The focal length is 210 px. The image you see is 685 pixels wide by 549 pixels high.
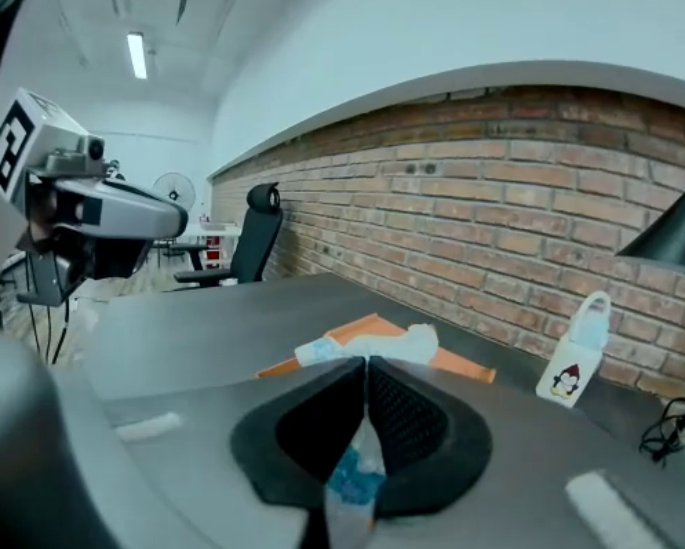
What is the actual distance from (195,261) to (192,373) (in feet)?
3.900

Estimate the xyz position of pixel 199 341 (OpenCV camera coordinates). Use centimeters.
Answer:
(-30.3, 14.4, 39.6)

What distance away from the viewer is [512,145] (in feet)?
1.244

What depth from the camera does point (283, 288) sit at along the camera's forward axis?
0.722 m

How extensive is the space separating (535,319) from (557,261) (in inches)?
6.22

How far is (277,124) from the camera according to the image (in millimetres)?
1037

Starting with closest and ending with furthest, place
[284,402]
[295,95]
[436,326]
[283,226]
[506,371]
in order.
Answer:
[284,402], [506,371], [436,326], [295,95], [283,226]

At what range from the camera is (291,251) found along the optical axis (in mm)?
1268

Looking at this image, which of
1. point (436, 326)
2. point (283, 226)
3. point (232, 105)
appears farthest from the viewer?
point (232, 105)

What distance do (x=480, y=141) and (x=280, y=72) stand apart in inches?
55.23

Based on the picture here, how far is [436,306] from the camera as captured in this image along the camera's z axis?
0.615 meters

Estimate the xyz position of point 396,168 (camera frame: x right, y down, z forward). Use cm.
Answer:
(18.5, -37.2, 66.1)

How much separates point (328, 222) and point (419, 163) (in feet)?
1.669

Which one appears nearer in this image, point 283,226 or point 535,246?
point 535,246

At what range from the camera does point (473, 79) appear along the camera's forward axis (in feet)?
1.114

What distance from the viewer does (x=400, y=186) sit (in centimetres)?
66.0

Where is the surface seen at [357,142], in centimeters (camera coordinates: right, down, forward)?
(5.5, -55.5, 77.7)

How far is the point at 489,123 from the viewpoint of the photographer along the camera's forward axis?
405 millimetres

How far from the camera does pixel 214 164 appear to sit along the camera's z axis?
2747mm

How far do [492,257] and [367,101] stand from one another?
0.662m

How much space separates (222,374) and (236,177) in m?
2.510

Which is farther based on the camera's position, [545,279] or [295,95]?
[295,95]

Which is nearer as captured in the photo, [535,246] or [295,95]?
[535,246]
